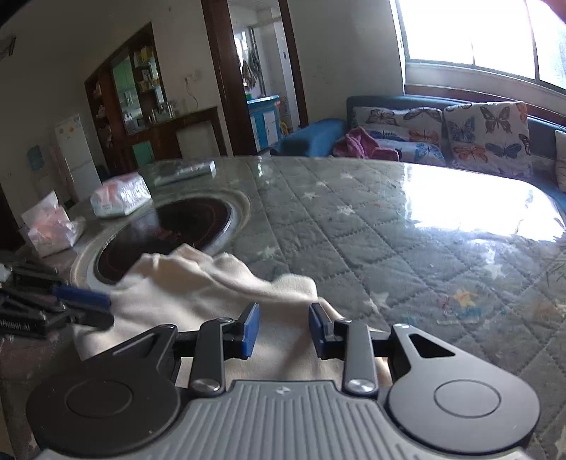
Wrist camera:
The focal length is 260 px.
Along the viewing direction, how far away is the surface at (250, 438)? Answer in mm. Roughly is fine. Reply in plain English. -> 42 millimetres or so.
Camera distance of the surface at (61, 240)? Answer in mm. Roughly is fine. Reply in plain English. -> About 392 millimetres from the camera.
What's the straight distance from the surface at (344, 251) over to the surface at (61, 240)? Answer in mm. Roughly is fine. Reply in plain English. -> approx 530 millimetres
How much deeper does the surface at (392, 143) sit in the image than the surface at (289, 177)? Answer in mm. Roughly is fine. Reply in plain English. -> The surface at (392, 143) is 918 millimetres farther back.
